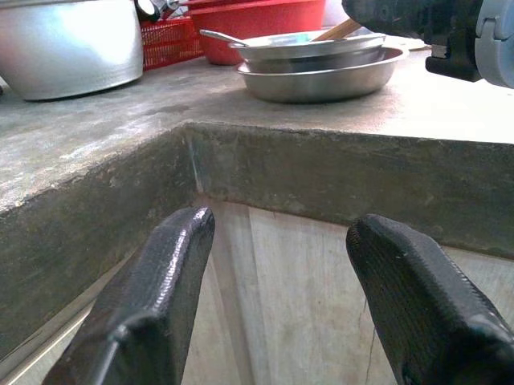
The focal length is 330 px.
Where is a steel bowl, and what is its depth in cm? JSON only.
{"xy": [350, 82], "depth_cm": 27.5}
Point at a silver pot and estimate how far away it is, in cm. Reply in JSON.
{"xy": [65, 48], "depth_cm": 40.5}
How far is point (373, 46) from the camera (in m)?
0.28
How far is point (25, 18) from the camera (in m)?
0.38
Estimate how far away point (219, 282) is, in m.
0.38
